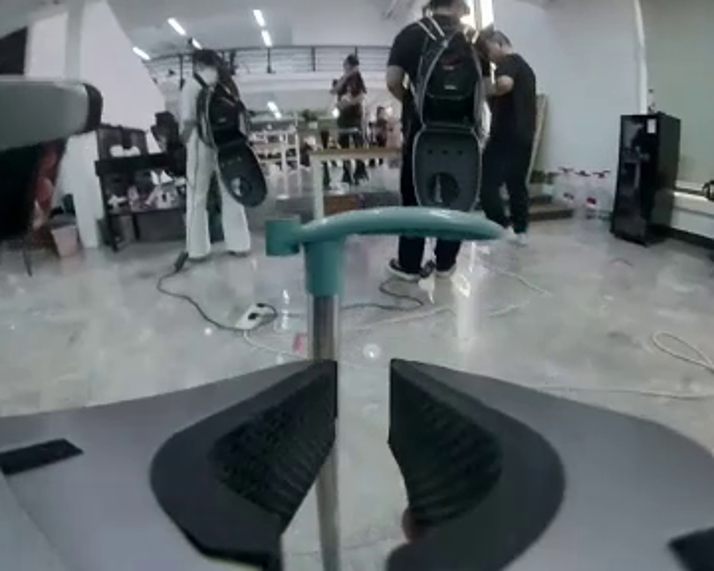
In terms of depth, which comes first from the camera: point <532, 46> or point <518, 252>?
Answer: point <518, 252>
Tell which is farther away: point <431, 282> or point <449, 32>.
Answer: point <431, 282>
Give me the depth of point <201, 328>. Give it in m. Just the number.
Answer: 1.36
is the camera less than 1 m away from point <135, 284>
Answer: No.
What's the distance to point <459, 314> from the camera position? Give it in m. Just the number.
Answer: 1.41
